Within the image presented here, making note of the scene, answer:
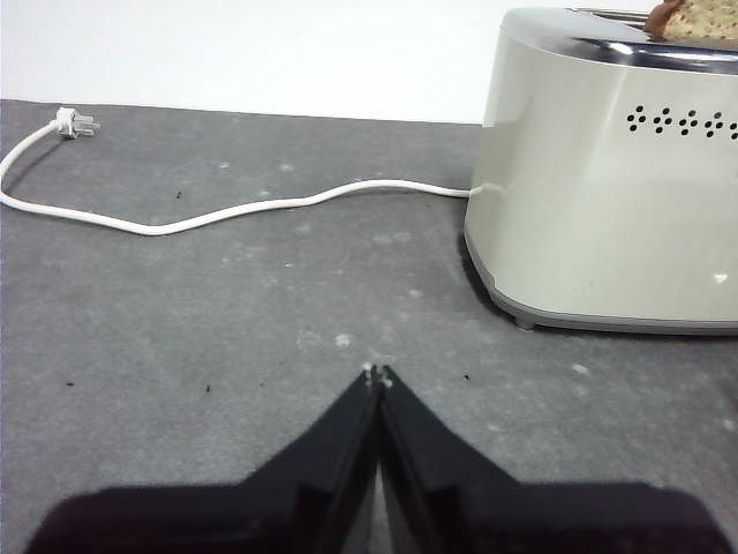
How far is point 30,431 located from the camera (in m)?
0.252

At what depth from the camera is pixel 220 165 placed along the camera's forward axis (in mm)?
544

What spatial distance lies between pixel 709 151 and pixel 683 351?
5.41 inches

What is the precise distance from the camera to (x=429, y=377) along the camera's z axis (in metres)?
0.303

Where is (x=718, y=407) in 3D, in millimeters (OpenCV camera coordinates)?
(195, 75, 301)

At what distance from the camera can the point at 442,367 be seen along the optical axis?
0.311m

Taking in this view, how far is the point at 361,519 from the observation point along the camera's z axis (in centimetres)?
10.4

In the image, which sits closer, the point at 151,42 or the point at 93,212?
the point at 93,212

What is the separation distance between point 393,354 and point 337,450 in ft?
0.753

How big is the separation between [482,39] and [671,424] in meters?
0.562

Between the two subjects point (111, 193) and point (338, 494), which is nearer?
point (338, 494)

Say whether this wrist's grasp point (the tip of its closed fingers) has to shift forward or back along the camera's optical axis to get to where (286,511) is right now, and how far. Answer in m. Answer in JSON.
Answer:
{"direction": "back", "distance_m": 0.079}

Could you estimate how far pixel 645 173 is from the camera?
0.274m

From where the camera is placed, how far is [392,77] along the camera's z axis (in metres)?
0.702

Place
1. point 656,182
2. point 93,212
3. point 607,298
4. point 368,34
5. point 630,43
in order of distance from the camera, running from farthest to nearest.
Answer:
point 368,34 → point 93,212 → point 607,298 → point 656,182 → point 630,43

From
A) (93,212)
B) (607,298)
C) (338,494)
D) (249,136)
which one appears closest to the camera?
(338,494)

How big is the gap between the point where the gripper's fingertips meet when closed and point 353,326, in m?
0.205

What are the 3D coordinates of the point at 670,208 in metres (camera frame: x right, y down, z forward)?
(0.158, -0.038, 0.285)

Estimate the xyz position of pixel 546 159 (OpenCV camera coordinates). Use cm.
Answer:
(9.3, -6.5, 28.9)

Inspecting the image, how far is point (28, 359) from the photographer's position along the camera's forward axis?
0.957 feet

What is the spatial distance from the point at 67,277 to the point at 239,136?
1.032 feet

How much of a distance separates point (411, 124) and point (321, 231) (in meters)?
0.334

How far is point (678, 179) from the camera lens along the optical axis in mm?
276

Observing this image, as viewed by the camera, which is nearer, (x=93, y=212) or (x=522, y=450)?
(x=522, y=450)

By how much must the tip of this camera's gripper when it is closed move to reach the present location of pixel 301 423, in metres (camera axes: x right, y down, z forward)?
(-0.039, 0.048, 0.136)

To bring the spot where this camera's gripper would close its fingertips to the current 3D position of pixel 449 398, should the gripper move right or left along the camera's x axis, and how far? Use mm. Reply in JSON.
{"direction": "right", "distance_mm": 40}

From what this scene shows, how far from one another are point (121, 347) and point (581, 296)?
27.4cm
